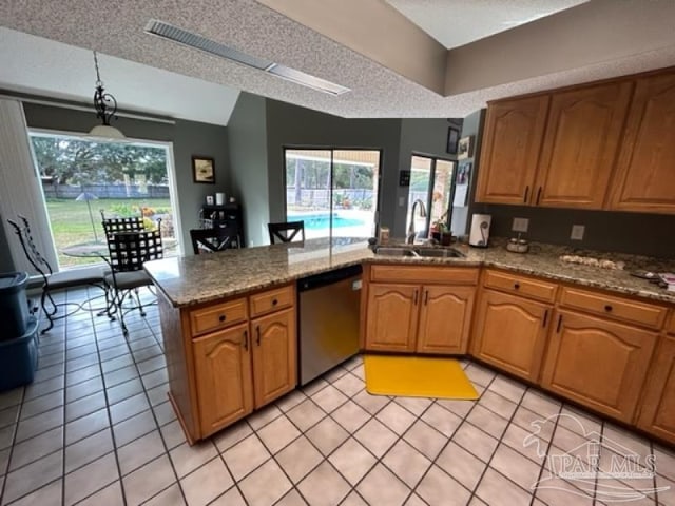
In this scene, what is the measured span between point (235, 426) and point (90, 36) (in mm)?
2266

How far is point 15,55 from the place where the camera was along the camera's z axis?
2.87 m

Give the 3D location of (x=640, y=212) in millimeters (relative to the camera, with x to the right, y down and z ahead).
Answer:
(1992, -267, 1838)

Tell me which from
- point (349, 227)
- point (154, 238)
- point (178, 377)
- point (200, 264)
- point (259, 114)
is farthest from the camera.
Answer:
point (349, 227)

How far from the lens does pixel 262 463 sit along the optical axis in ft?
4.92

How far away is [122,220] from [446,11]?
13.9ft

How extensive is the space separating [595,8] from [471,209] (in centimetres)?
152

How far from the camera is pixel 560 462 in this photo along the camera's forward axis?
1.54m

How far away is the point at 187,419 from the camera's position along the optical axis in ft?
5.23

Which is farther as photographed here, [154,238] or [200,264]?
[154,238]

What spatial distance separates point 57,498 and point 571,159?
3.56 metres

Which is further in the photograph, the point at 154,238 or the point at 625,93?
the point at 154,238

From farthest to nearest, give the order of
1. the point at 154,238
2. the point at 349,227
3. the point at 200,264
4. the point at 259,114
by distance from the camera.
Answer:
the point at 349,227
the point at 259,114
the point at 154,238
the point at 200,264

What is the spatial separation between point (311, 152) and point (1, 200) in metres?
3.93

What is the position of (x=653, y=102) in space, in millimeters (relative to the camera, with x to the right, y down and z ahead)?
(1900, -904, 1683)

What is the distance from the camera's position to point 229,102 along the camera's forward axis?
467 cm

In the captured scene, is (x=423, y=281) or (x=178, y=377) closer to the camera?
(x=178, y=377)

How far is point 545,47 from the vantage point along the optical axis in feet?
5.58

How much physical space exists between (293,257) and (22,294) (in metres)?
2.04

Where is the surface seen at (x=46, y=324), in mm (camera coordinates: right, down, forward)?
(-3047, 747, 2934)

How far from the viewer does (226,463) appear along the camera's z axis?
1493 mm

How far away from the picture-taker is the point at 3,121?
327 cm

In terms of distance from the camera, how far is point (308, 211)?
4.92 metres
